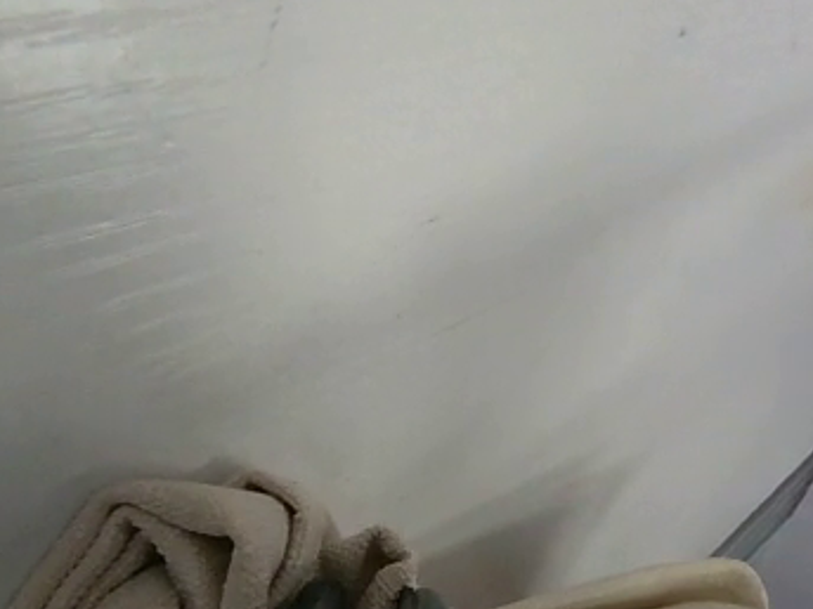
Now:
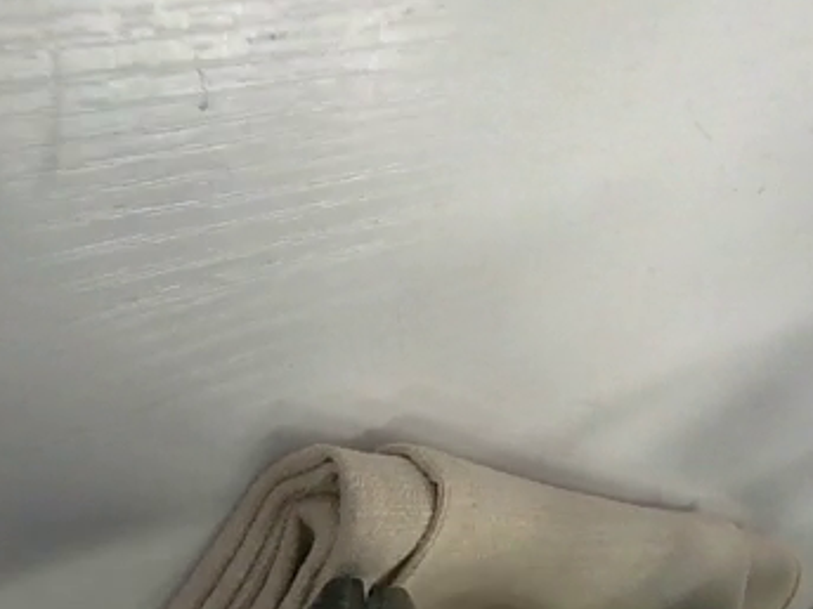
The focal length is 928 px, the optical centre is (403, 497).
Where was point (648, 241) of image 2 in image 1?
hidden
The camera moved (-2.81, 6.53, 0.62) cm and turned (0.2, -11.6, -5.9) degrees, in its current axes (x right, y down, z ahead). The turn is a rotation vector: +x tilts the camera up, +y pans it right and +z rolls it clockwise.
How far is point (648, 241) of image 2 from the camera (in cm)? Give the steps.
Same point in image 1: hidden, so can't triangulate
Depth ≈ 17.5 cm
